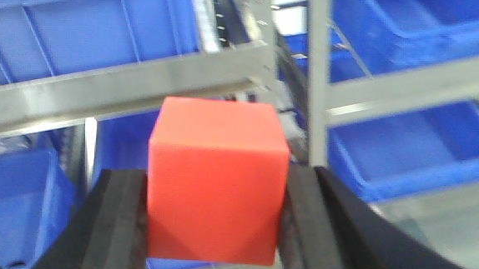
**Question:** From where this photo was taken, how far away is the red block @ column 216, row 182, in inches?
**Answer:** 4.0

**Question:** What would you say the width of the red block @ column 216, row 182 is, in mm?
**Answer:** 34

